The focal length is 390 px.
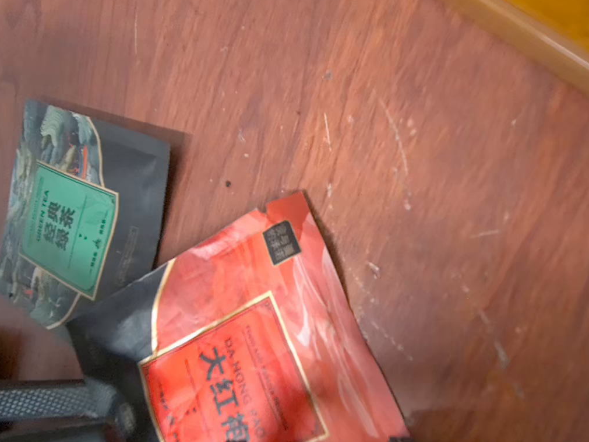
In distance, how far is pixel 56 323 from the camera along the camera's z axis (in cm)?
15.6

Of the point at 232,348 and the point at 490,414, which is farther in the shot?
the point at 232,348

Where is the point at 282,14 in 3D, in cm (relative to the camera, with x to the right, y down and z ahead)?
(-0.3, -5.6, 11.9)

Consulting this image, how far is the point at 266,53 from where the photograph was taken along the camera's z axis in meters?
0.12

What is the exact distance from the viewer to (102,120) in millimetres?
153

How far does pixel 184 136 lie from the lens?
0.13 m

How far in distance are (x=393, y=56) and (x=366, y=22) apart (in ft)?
0.04

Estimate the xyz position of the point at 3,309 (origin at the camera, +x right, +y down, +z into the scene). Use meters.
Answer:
(-0.125, 0.036, 0.177)

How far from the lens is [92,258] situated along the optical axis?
14.8 centimetres

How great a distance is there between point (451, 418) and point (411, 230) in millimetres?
43

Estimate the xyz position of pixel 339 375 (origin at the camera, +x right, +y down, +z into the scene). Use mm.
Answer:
(12, 38, 102)

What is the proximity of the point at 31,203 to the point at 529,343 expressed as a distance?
183 mm

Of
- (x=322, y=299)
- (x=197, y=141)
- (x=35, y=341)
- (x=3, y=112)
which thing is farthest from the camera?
(x=3, y=112)

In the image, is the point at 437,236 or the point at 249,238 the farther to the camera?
the point at 249,238

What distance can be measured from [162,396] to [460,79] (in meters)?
0.12

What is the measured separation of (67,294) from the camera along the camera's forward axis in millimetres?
153

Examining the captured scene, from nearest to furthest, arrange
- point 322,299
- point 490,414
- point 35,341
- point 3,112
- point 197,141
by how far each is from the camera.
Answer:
point 490,414 < point 322,299 < point 197,141 < point 35,341 < point 3,112

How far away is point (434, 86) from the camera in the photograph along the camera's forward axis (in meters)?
0.10

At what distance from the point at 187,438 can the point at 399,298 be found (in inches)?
3.14

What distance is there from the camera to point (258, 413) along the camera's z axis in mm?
112

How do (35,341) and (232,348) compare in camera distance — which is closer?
(232,348)

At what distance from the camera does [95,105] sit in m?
0.15

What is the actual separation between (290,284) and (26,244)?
12.2cm
